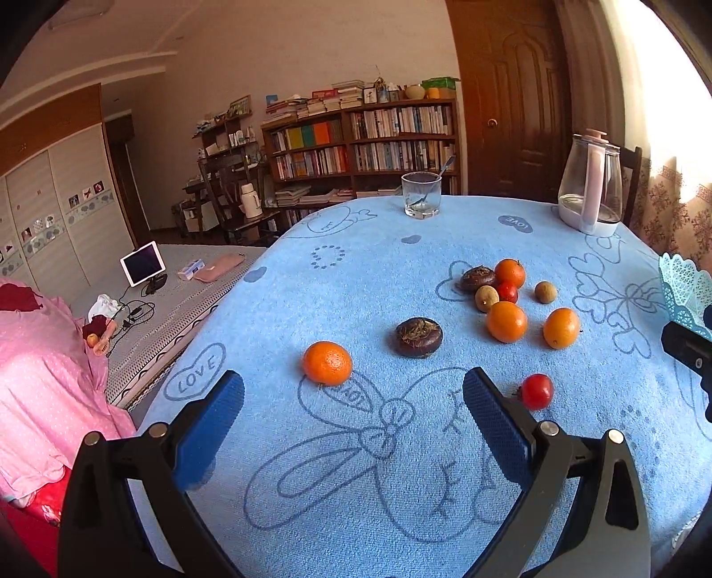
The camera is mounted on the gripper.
If the robot picked up the red tomato at (537, 390), it would carry it to the lone mandarin by moving it to the left in the frame.
In the photo, the dark brown fruit at (418, 337) appears, relative to the red tomato at (537, 390), more to the left.
